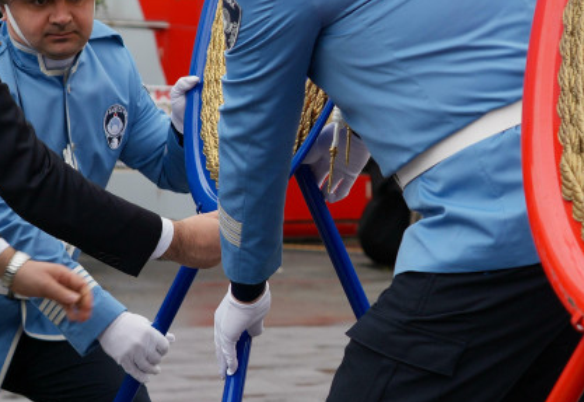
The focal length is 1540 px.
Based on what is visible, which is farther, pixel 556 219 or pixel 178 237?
pixel 178 237

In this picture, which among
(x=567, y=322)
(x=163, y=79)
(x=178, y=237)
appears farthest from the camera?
(x=163, y=79)

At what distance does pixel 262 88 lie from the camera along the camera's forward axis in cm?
264

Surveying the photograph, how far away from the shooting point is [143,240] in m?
2.95

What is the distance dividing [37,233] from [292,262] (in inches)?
417

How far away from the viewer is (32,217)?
2.72 metres

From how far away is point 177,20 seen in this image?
14427mm

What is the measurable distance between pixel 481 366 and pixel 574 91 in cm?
57

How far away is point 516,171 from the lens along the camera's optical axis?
8.36 ft

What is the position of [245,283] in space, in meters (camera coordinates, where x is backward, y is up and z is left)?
(-3.11, -0.17, 0.09)

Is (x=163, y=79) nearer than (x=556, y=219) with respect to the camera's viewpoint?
No

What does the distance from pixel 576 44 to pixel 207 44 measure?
162 cm

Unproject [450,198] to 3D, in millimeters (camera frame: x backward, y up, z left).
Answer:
(-2561, 5, -260)

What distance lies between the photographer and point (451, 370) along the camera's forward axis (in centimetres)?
253

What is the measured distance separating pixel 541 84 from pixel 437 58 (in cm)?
34

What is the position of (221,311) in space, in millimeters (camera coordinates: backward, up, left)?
(-3304, -235, 149)

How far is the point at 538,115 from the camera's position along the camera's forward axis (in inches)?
88.9

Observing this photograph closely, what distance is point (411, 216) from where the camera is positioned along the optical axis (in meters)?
12.9

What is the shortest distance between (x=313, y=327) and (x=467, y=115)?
7.69m

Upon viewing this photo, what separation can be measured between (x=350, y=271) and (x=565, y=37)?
1510 millimetres

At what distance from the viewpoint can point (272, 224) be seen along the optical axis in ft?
9.44

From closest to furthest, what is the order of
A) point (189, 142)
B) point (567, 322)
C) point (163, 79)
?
point (567, 322)
point (189, 142)
point (163, 79)
